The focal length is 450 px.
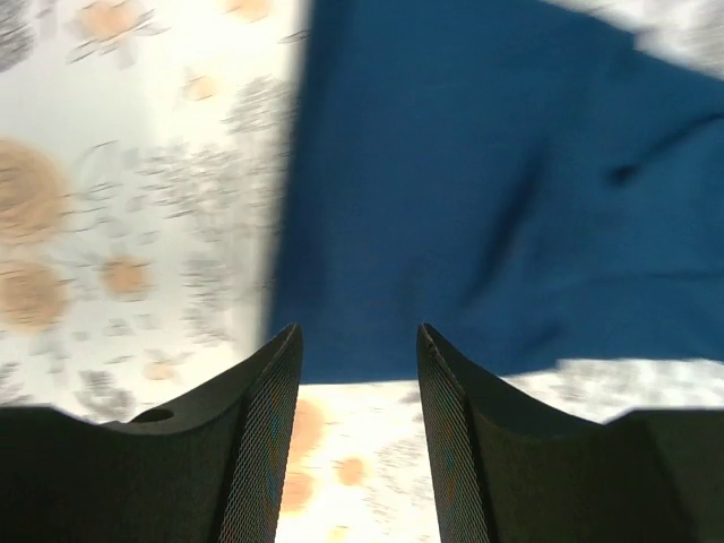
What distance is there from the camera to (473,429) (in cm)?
7.3

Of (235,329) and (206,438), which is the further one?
(235,329)

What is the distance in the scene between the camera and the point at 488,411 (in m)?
0.078

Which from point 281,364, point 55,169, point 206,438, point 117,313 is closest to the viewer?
point 206,438

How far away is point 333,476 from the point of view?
0.883ft

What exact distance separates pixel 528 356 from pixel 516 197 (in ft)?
0.355

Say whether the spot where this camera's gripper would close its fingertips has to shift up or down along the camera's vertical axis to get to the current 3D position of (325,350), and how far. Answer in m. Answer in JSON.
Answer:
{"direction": "down", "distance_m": 0.021}

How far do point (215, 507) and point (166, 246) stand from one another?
0.527ft

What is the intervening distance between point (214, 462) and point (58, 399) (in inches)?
7.18

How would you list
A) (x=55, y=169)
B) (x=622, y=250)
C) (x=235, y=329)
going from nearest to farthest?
(x=55, y=169)
(x=235, y=329)
(x=622, y=250)

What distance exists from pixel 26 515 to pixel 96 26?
0.651 ft

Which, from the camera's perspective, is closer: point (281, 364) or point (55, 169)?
point (281, 364)

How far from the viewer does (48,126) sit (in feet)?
0.572

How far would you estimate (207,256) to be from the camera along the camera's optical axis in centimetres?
21.0

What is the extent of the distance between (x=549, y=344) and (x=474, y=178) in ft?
0.430

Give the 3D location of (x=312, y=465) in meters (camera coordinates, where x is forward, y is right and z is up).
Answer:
(0.262, -0.029, -0.112)

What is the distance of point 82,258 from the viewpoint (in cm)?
19.0

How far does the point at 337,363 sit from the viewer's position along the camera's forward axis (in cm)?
24.9

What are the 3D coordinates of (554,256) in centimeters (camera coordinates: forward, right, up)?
(28.0, 12.2, 1.3)

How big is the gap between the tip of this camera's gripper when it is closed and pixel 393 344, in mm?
114

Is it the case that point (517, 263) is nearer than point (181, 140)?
No

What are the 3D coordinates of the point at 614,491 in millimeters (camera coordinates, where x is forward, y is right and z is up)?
(38, 22, -18)

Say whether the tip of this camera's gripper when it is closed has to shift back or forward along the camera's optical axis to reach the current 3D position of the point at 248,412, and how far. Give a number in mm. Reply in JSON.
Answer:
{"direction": "back", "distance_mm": 69}

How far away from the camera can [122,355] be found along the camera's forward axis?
206mm

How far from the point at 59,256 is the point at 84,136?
5.1 cm

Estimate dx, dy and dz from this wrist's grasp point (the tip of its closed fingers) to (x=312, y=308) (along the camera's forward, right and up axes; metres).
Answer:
(0.085, -0.025, 0.002)

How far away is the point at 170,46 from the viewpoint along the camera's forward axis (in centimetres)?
18.4
